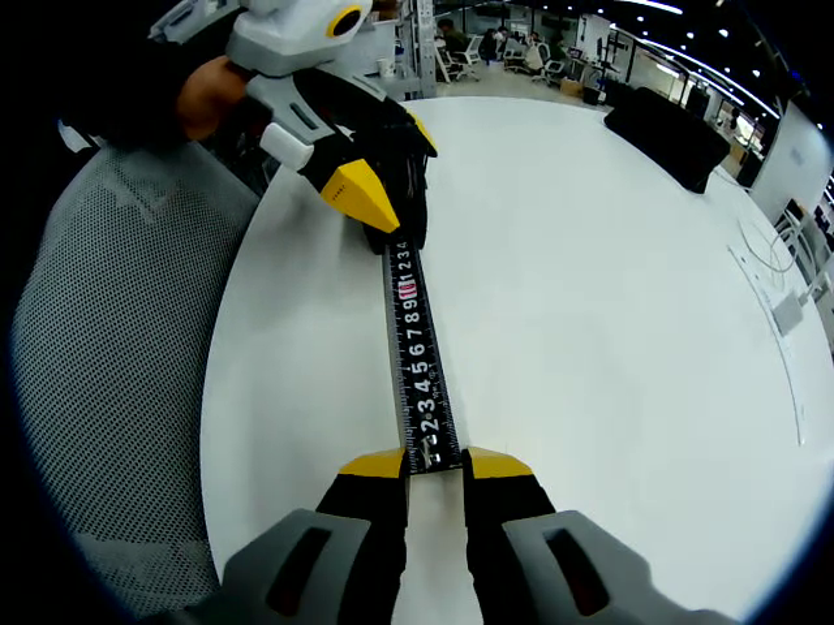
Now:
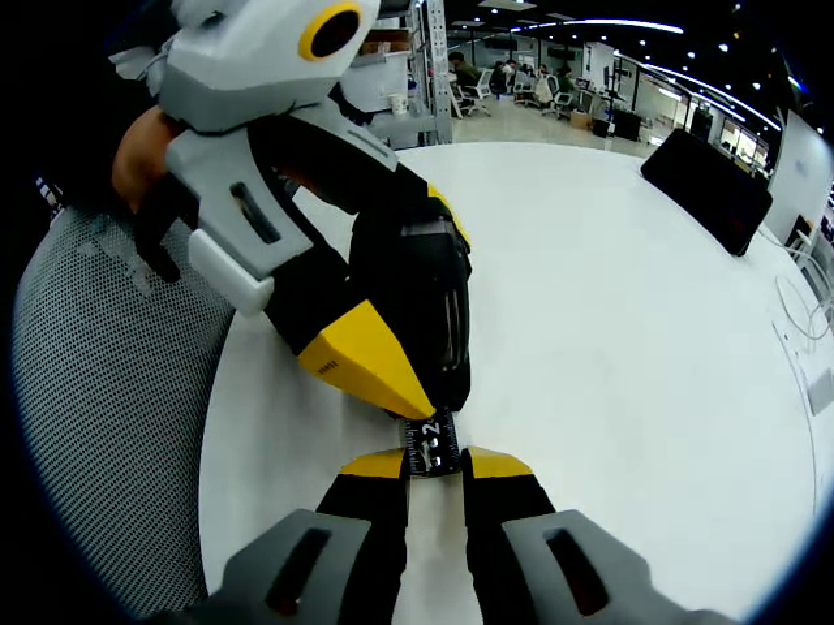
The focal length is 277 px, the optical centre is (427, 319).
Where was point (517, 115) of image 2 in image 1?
[507, 80]
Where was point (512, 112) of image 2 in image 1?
[502, 78]
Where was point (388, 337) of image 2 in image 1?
[380, 173]
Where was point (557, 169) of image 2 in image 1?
[522, 116]
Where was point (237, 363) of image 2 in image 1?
[257, 247]
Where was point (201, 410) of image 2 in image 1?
[219, 295]
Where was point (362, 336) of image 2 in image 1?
[365, 169]
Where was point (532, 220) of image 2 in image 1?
[492, 147]
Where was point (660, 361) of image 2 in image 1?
[594, 233]
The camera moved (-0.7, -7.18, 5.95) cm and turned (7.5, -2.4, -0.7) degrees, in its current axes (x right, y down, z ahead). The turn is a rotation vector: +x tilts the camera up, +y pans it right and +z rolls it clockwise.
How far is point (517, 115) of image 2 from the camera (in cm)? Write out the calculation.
Match in image 1: (507, 80)
Lens distortion: too large to triangulate
Estimated depth ~ 329.9 cm
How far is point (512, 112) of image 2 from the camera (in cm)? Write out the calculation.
Match in image 1: (502, 78)
Lens distortion: too large to triangulate
Estimated depth ~ 339.3 cm
